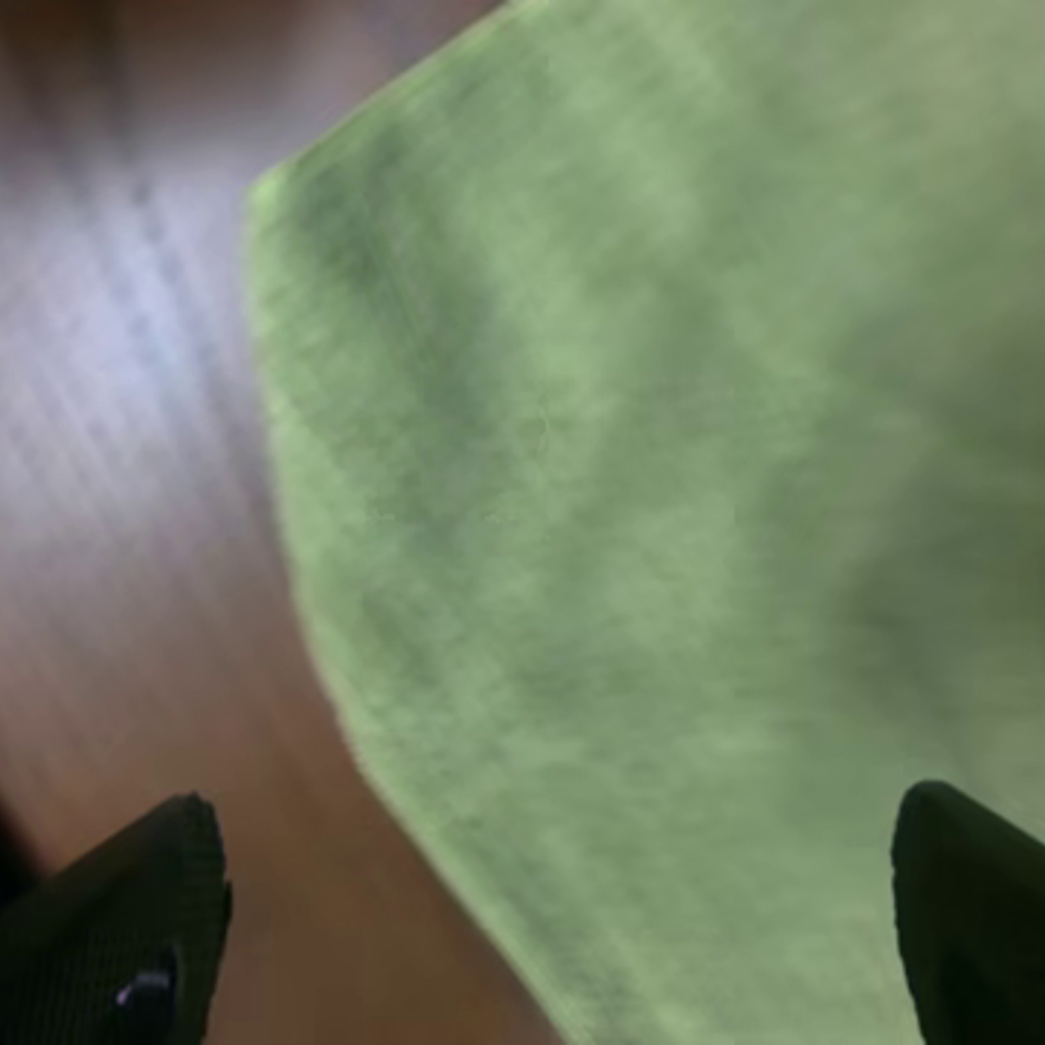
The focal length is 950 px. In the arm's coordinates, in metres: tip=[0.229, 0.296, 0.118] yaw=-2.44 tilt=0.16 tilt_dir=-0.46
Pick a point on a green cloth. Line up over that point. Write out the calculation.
Green cloth: at (869, 352)
Where the gripper would land: (579, 516)
Error right in the image: about 0.061 m
Error up in the image: about 0.039 m
Image right, in the arm's axes = (cos(yaw), sin(yaw)) = (cos(-2.44), sin(-2.44)) = (-0.764, -0.645)
Image up, in the arm's axes = (-sin(yaw), cos(yaw)) = (0.645, -0.764)
Move = error right * image right + error up * image up = 0.061 * (-0.764, -0.645) + 0.039 * (0.645, -0.764) = (-0.021, -0.069) m
Goal = tip + move = (0.229, 0.296) + (-0.021, -0.069) = (0.208, 0.227) m
Length of the move = sqrt((-0.021)^2 + (-0.069)^2) = 0.072 m
Lined up before moving (within 0.02 m)? 0.072 >= 0.02, so no
